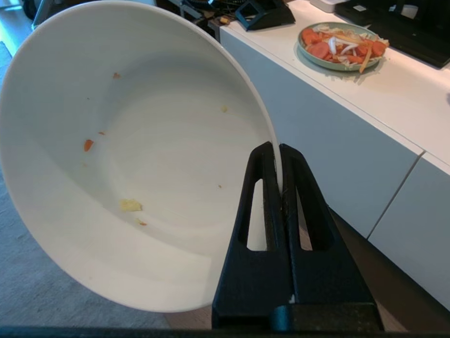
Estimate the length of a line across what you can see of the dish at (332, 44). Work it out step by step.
Real span ≈ 18.9 cm
Opposite edges: (298, 38), (382, 55)
Span in pixels = √((382 - 298)² + (55 - 38)²) = 86 px
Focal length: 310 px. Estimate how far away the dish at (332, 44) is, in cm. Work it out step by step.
Depth = focal length · real span / span in pixels = 310 · 18.9 / 86 = 68.1 cm
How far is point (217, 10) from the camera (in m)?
0.834
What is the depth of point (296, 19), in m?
0.835
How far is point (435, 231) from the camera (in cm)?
57.0
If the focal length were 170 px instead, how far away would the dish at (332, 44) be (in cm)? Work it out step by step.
Depth = focal length · real span / span in pixels = 170 · 18.9 / 86 = 37.4 cm
